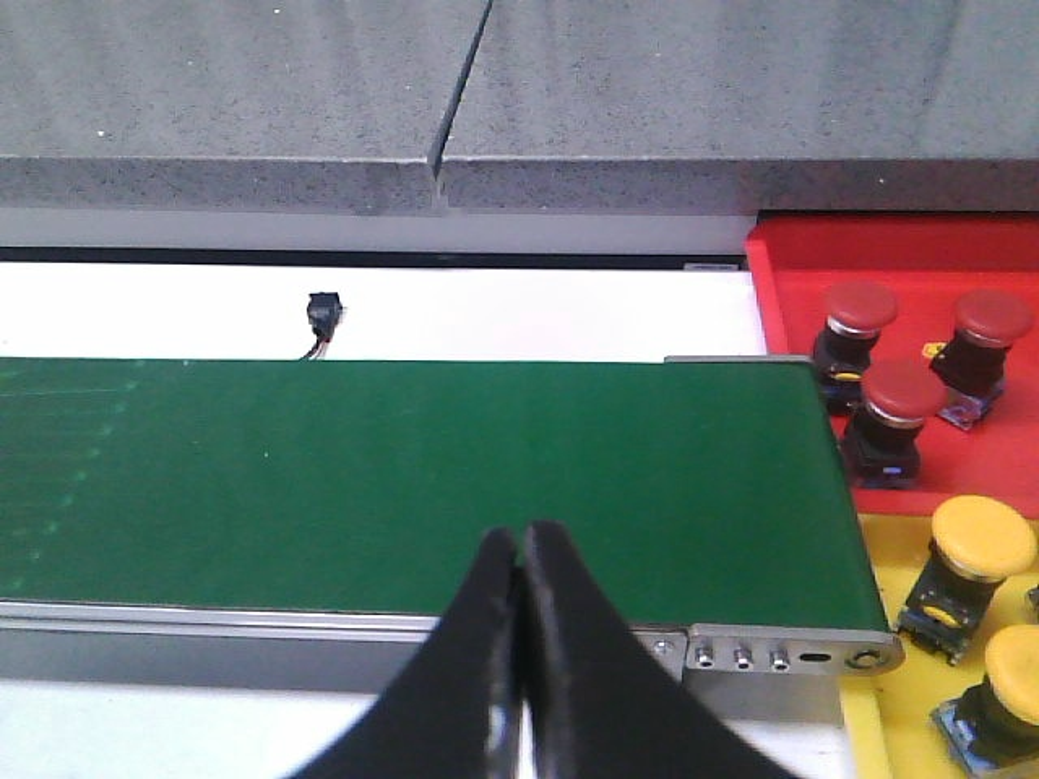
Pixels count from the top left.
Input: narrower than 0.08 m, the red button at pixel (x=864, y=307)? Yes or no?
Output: Yes
